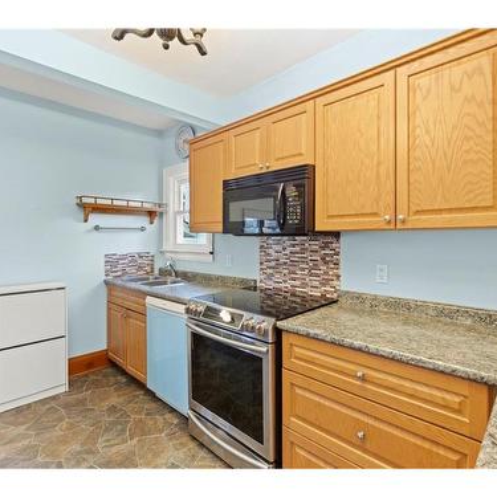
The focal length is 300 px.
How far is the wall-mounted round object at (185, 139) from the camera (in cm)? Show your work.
Edges: (188, 124), (179, 157)
Actual size ≈ 36.5 cm
Size in pixels = sqrt((188 - 179)^2 + (157 - 124)^2) = 34 px
Depth = focal length * actual size / size in pixels = 300 * 36.5 / 34 = 322.1 cm
